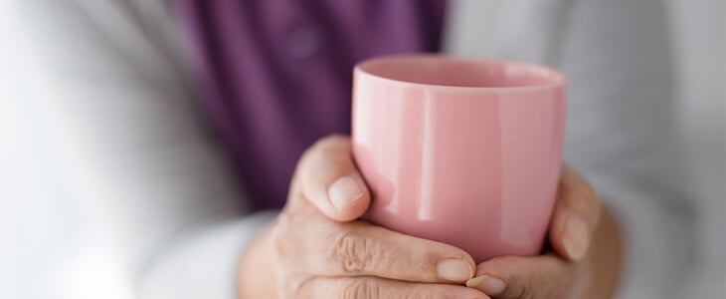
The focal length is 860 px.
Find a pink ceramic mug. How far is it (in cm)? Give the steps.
Position in the image: (460, 149)
Opposite edges: (353, 81), (552, 202)
Span in pixels = sqrt((552 - 353)^2 + (202 - 81)^2) = 233 px
True span: about 9.3 cm
Depth = focal length * true span / span in pixels = 860 * 9.3 / 233 = 34.3 cm
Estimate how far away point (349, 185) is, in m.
0.356
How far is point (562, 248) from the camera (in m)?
0.377
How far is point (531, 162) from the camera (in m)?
0.342
